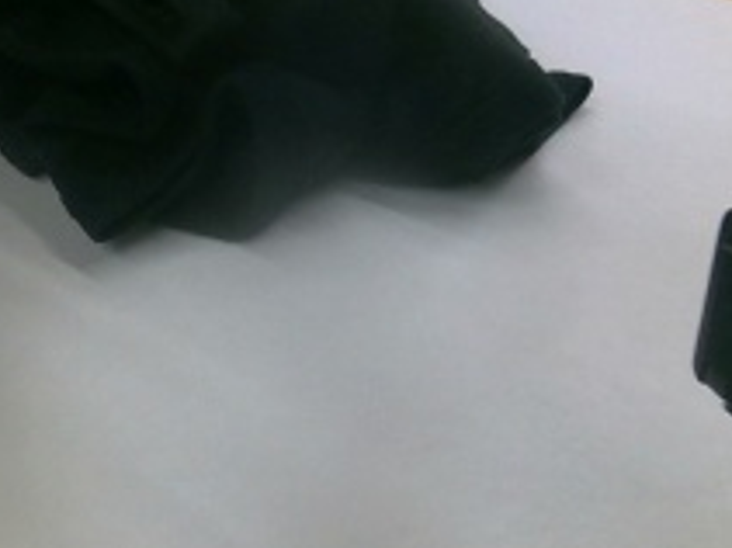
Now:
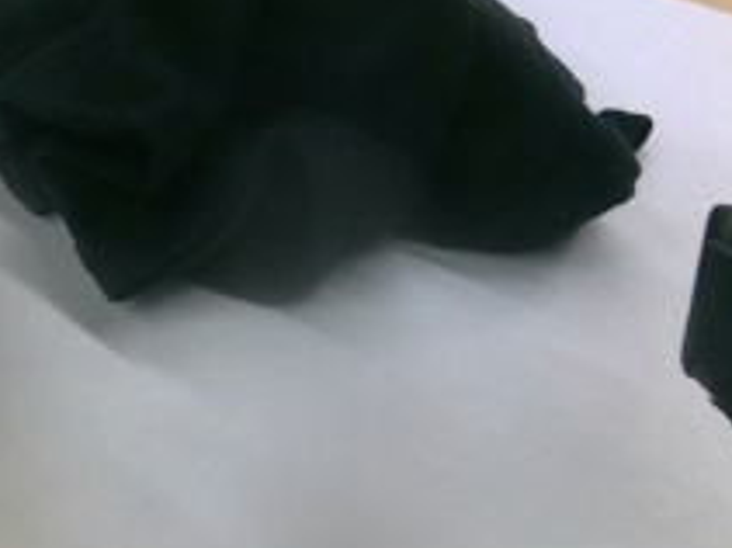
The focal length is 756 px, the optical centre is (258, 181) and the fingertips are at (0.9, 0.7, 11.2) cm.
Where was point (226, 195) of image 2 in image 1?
[189, 143]
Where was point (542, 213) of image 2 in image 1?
[474, 150]
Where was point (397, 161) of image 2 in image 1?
[338, 109]
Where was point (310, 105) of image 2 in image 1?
[258, 62]
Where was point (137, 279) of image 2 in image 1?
[116, 220]
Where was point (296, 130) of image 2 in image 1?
[243, 78]
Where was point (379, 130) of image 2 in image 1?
[320, 82]
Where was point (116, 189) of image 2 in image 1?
[100, 138]
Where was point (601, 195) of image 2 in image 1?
[529, 134]
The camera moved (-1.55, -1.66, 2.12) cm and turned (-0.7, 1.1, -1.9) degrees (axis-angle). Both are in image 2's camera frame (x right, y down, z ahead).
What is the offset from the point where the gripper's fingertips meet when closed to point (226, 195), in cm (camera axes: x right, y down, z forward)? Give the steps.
Same point in image 1: (189, 143)
Lens distortion: small
With the camera's turn undone = (189, 143) rotated by (0.7, -1.1, 1.9) degrees = (176, 131)
Shift in y = 131 - 195 = -64 px
Pixels from centre = 131 - 181 = -50 px
Depth = (focal length · move down - pixels from centre · move ahead) / shift = (756 · (-1.66) - (-50) · 2.12) / (-64) = (-1254.96 - (-106)) / (-64) = -1148.96 / (-64) = 18.0 cm
Right of the camera = (x - centre x) · depth / focal length = (226 - 258) · 18.0 / 756 = -0.8 cm
Down from the camera = (y - centre y) · depth / focal length = (195 - 181) · 18.0 / 756 = 0.3 cm
Offset = (right, down, depth) - fingertips = (-0.8, 0.3, 18.0) - (0.9, 0.7, 11.2) = (-1.7, -0.4, 6.8) cm
Would closing now pinch that exact spot? no
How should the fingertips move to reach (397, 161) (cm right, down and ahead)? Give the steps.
Same point in image 1: (338, 109)
Lens distortion: small
With the camera's turn undone = (338, 109) rotated by (0.7, -1.1, 1.9) degrees = (326, 102)
Shift in x = 326 - 397 = -71 px
Pixels from centre = 326 - 258 = 68 px
Depth = (focal length · move right - pixels from centre · move ahead) / shift = (756 · (-1.55) - 68 · 2.12) / (-71) = (-1171.8 - 144.16) / (-71) = -1315.96 / (-71) = 18.5 cm
Right of the camera = (x - centre x) · depth / focal length = (397 - 258) · 18.5 / 756 = 3.4 cm
Down from the camera = (y - centre y) · depth / focal length = (161 - 181) · 18.5 / 756 = -0.5 cm
Offset = (right, down, depth) - fingertips = (3.4, -0.5, 18.5) - (0.9, 0.7, 11.2) = (2.5, -1.2, 7.3) cm
Would closing now pinch that exact spot? no
